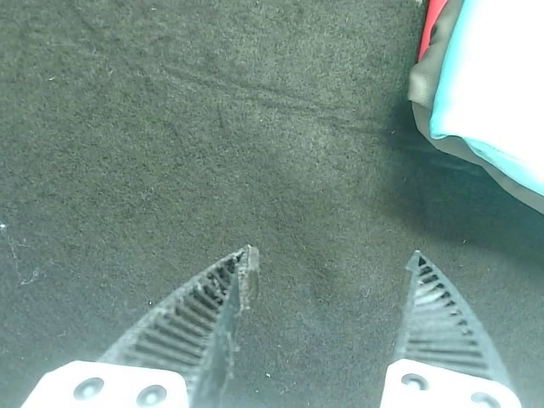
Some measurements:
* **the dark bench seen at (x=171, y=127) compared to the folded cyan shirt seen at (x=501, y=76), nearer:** folded cyan shirt
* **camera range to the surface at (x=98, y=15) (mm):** 224
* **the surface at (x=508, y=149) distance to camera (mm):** 165
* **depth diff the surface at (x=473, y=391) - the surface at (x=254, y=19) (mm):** -160
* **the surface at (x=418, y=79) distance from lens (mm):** 202
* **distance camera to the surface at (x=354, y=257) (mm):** 223
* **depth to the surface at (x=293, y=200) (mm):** 223
